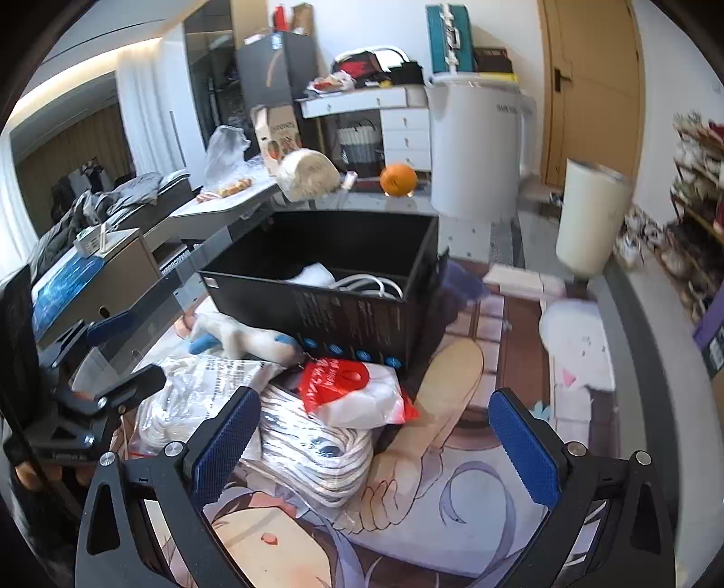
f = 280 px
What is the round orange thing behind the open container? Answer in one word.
Orange
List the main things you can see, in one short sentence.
There is an open black box, a bundle of white cord, a red and white packet, an orange, a printed mat, a white bin, shoes on a rack and a wooden door.
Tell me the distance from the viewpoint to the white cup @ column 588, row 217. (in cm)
About 21.5 cm.
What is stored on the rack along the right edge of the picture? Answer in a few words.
Pairs of shoes
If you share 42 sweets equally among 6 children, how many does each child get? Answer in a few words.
Seven sweets each
